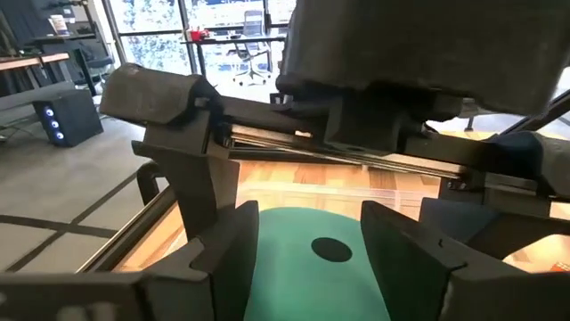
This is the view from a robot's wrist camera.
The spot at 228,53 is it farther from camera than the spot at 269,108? Yes
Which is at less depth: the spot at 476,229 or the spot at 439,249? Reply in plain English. Of the spot at 476,229 and the spot at 439,249, nearest the camera position is the spot at 439,249.
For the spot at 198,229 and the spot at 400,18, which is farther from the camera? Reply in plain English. Measured from the camera, the farther of the spot at 198,229 and the spot at 400,18 is the spot at 198,229.
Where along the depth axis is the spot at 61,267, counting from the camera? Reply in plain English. The spot at 61,267 appears at a camera distance of 1.517 metres.
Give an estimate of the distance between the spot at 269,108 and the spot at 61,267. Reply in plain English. The spot at 269,108 and the spot at 61,267 are 1.933 metres apart.
